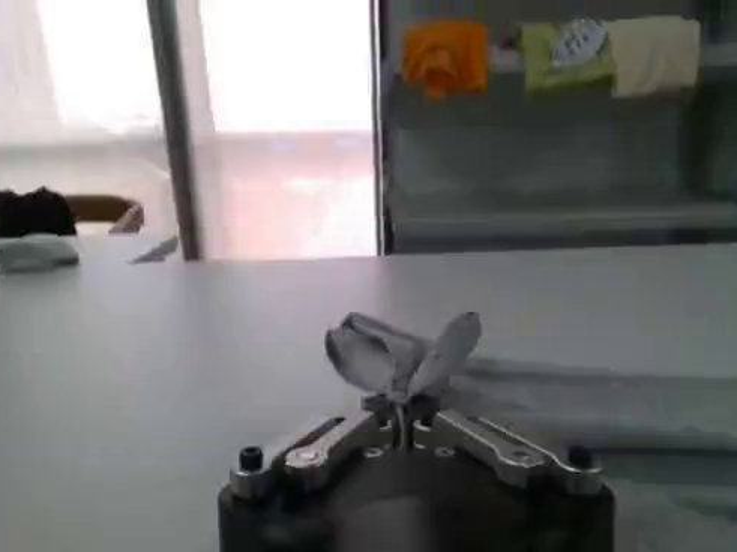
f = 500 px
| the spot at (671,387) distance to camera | 30.7cm |
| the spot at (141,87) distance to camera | 169.9cm |
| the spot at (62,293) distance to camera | 54.6cm |
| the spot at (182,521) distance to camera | 22.0cm |
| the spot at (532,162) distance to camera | 149.2cm |
